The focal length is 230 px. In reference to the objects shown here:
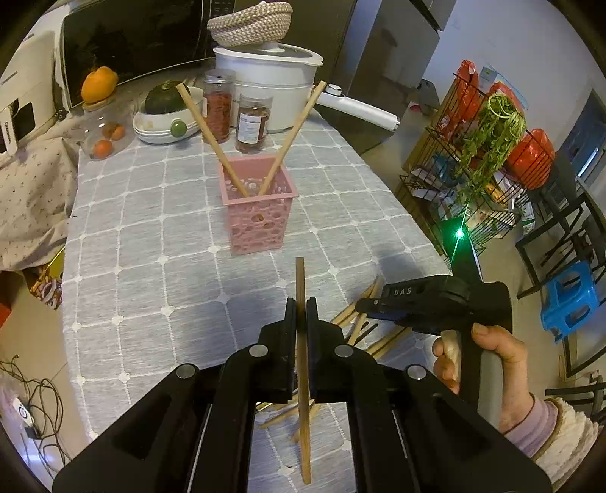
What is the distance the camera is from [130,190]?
306 millimetres

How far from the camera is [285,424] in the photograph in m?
0.192

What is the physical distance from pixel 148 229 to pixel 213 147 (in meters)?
0.158

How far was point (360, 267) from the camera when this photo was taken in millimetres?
325

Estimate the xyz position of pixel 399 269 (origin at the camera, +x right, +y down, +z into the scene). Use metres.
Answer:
(0.148, 0.033, 0.337)

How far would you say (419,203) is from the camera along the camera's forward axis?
0.617 metres

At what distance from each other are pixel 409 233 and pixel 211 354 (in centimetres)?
36.3

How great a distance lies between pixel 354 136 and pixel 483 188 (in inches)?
23.09

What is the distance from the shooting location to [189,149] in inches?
15.30

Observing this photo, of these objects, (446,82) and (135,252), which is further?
(446,82)

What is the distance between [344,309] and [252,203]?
0.555 feet

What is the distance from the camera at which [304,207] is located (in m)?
0.368

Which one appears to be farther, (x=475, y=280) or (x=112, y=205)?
(x=112, y=205)

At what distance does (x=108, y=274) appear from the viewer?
230 millimetres

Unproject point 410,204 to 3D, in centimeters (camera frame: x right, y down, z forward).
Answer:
(32.8, -13.2, 65.2)

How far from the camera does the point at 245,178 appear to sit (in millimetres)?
273

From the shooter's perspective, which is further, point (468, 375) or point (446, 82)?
point (446, 82)

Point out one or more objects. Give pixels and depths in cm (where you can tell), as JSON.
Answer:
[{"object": "white cooker", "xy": [273, 87], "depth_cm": 36.0}, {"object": "squash", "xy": [166, 99], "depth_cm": 32.9}, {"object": "woven basket", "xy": [249, 22]}, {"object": "wooden chopstick", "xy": [300, 280], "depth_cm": 14.7}, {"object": "wire rack", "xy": [477, 159]}, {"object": "grey checked tablecloth", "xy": [144, 265], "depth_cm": 25.3}]
